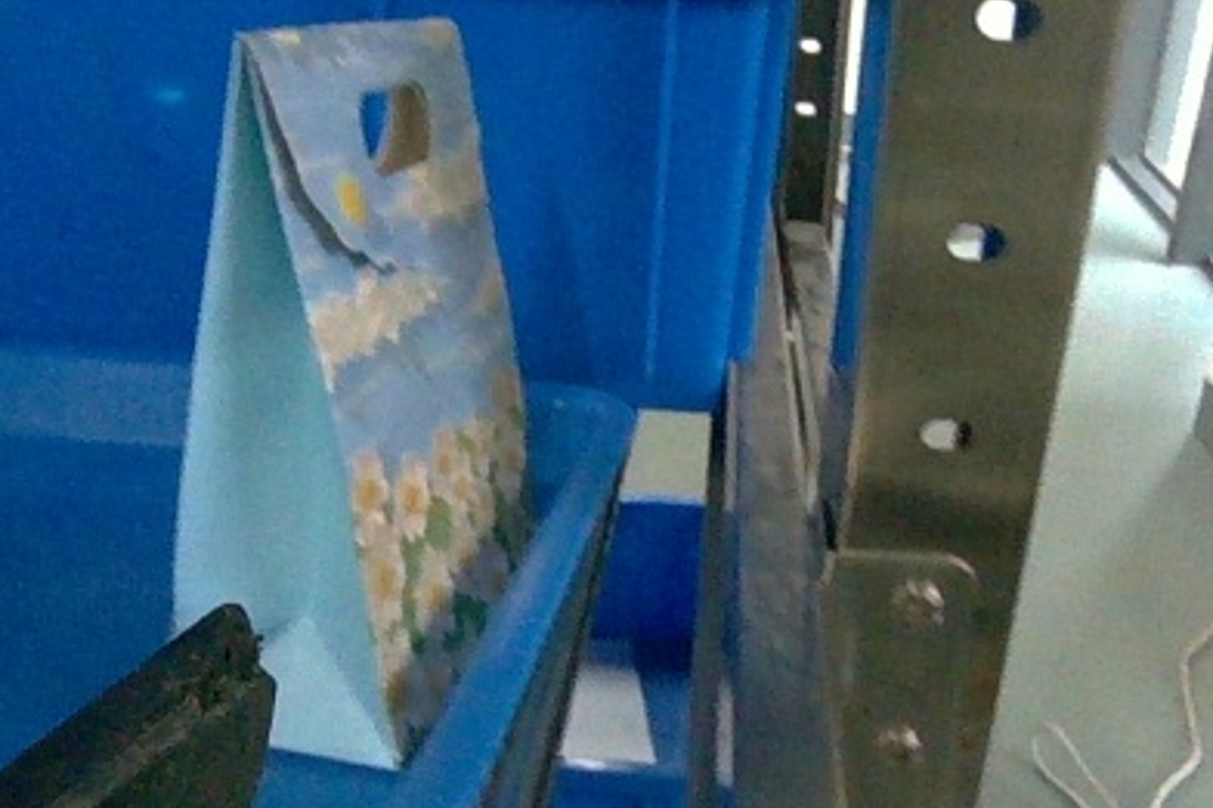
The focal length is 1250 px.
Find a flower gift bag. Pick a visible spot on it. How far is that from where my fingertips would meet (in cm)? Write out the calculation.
Where the fingertips would meet: pixel (780, 656), depth ≈ 10.1 cm
Flower gift bag: pixel (354, 506), depth ≈ 24.6 cm
Ahead = object depth − fingertip depth = 24.6 − 10.1 = 14.5 cm
Right of the fingertips ≈ -7.2 cm
Down from the fingertips ≈ 0.3 cm
Straight-line distance = √(ahead² + right² + down²) = √(14.5² + (-7.2)² + 0.3²) = 16.2 cm
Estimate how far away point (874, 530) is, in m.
0.313
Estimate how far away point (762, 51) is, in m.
0.426
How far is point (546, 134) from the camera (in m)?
0.425
